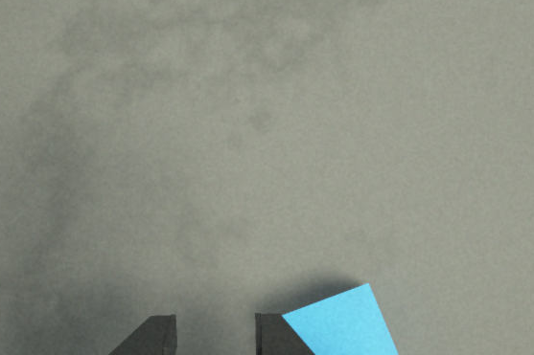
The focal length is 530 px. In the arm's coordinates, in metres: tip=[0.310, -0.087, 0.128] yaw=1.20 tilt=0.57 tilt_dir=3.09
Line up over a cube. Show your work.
Cube: at (344, 324)
Spot straight below the gripper: (257, 318)
Gap right in the image ≈ 0.031 m
Gap up in the image ≈ -0.001 m
Image right, in the arm's axes = (cos(yaw), sin(yaw)) = (cos(1.20), sin(1.20)) = (0.362, 0.932)
Image up, in the arm's axes = (-sin(yaw), cos(yaw)) = (-0.932, 0.362)
Move = gap right × image right + gap up × image up = 0.031 × (0.362, 0.932) + (-0.001) × (-0.932, 0.362) = (0.012, 0.029) m
Target = tip + move = (0.310, -0.087) + (0.012, 0.029) = (0.322, -0.058) m
Length of the move = √(0.012² + 0.029²) = 0.031 m
Already lined up (within 0.02 m)? 0.031 ≥ 0.02, so no
